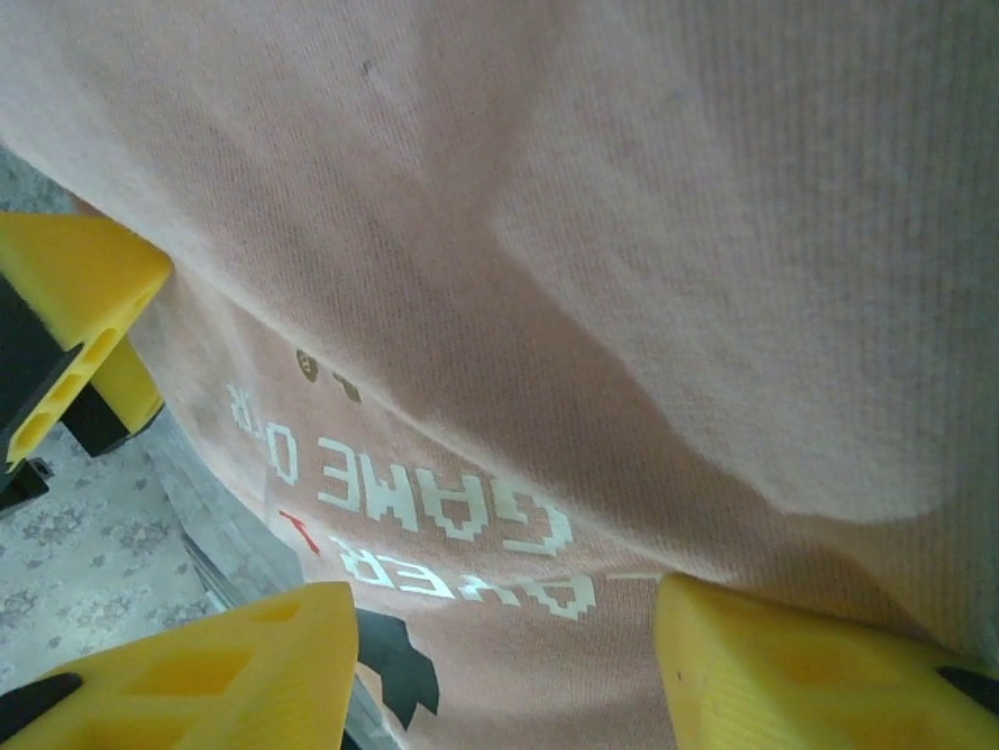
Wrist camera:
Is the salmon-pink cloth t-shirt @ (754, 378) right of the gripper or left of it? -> Right
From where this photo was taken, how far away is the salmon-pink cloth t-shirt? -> 7.0 cm
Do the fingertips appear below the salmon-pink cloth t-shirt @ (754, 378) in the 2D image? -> Yes
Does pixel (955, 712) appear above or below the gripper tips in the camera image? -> Below
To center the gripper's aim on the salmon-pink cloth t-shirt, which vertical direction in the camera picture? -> Up
